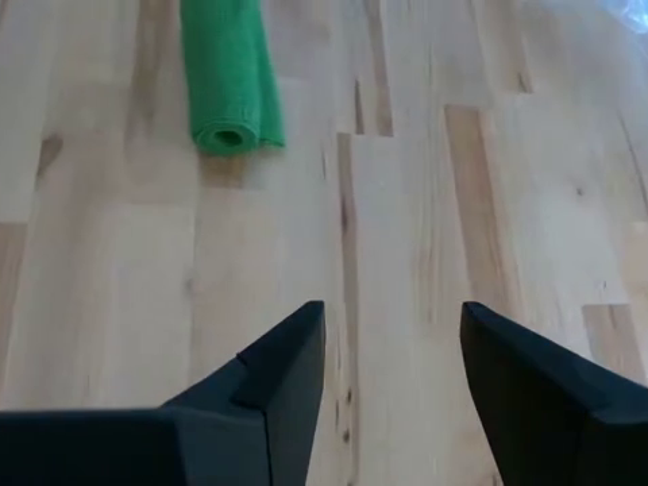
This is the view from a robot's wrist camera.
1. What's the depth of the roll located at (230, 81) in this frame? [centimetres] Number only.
26.0
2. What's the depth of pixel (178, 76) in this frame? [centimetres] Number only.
29.5
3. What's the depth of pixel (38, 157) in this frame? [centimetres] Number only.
26.0
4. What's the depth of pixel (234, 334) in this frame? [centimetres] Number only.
24.9
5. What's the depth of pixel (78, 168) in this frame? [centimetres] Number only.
26.3
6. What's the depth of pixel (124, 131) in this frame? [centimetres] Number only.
27.5
